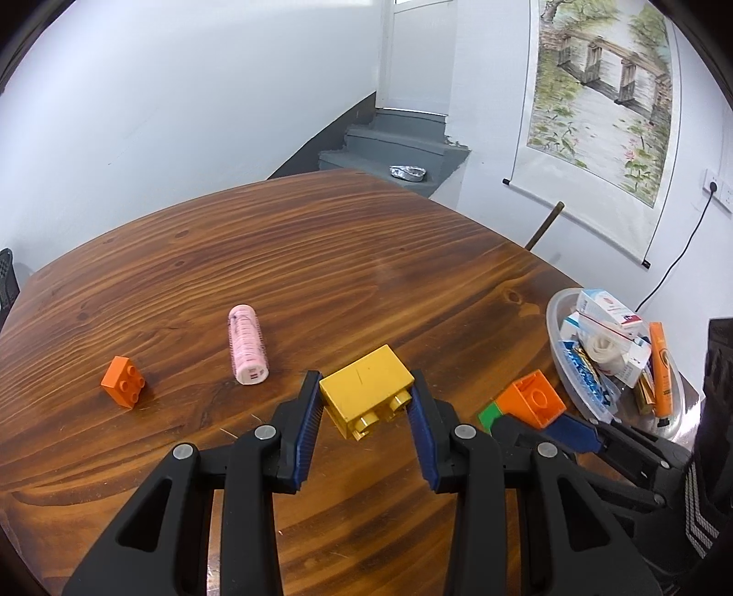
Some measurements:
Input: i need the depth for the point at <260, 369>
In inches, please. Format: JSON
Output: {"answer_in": 7.6}
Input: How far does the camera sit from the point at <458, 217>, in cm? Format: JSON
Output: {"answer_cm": 49.4}
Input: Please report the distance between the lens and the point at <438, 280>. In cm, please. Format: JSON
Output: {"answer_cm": 32.4}
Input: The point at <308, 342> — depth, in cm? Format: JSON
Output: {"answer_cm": 24.1}
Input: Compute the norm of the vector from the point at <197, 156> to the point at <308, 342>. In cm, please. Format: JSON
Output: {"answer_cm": 172.9}
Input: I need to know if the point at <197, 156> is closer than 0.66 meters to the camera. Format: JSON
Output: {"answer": false}
